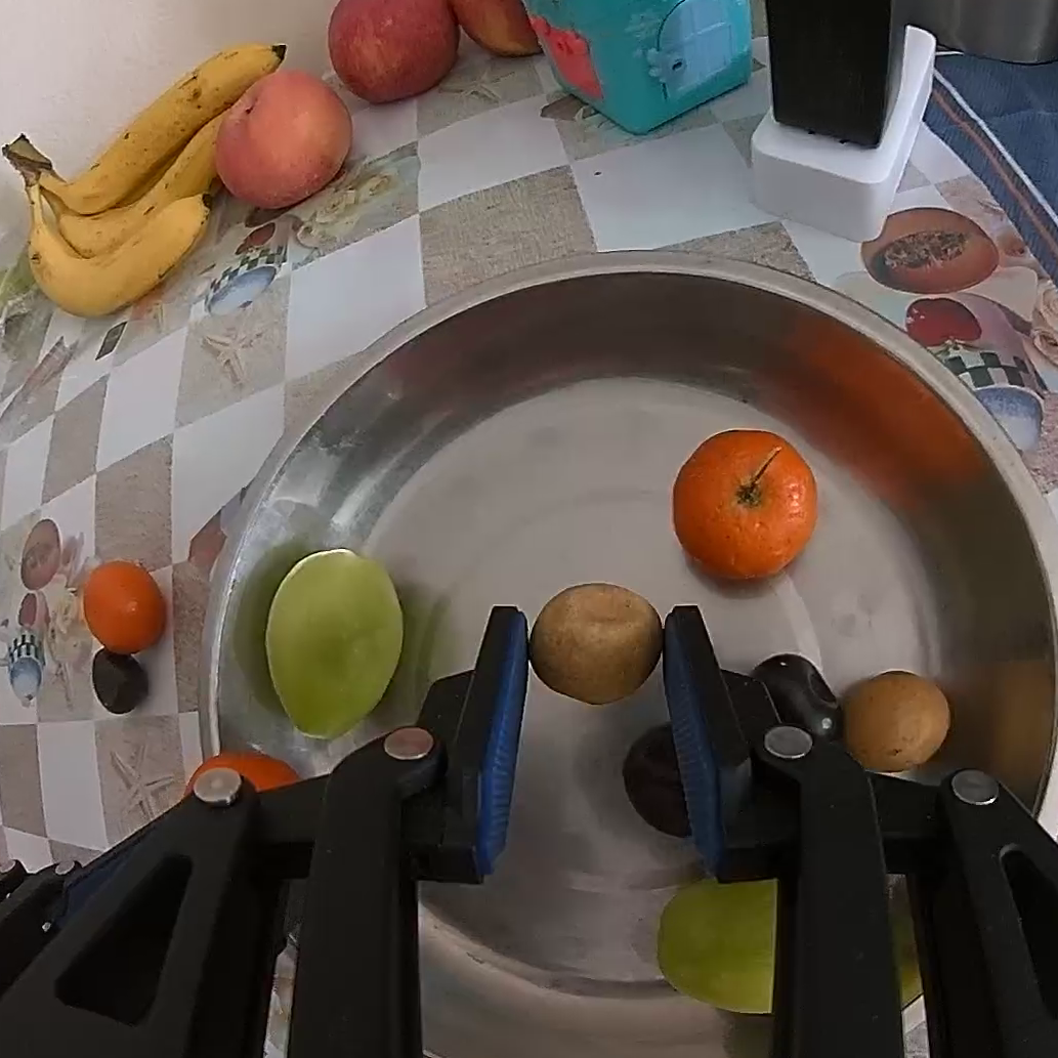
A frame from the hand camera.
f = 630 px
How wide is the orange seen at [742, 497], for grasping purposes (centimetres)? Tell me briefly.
That'd be about 3.5 cm.
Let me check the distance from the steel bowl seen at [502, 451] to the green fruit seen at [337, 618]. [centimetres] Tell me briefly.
Roughly 7.1 cm.
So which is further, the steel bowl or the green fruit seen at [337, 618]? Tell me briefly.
The steel bowl is farther.
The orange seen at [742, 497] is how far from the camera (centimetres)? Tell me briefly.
It's roughly 14.2 cm from the lens.
